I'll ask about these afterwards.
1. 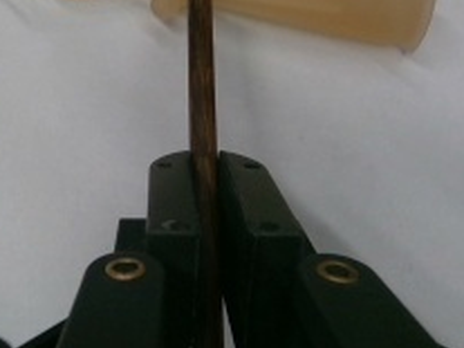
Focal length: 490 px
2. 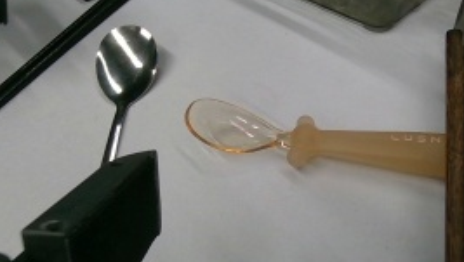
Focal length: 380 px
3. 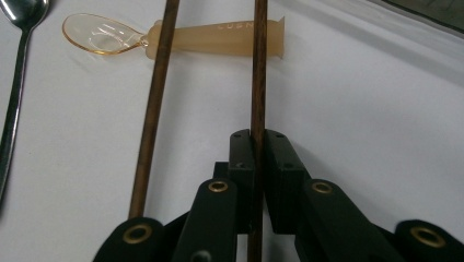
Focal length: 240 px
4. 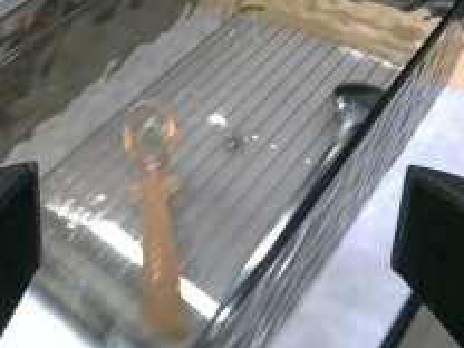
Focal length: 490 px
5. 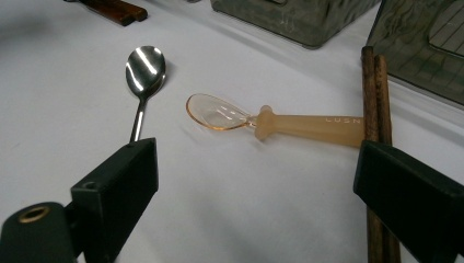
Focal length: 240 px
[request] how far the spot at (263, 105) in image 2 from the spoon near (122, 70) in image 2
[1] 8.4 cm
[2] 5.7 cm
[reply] [1] 8.4 cm
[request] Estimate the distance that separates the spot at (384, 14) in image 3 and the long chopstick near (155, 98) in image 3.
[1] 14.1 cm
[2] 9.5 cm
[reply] [1] 14.1 cm
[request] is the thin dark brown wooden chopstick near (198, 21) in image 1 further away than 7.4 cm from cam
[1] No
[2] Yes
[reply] [2] Yes
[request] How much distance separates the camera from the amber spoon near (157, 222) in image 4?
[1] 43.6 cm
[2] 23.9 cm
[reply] [2] 23.9 cm
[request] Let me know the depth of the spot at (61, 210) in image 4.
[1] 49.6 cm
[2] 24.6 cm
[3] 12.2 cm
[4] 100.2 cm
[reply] [2] 24.6 cm
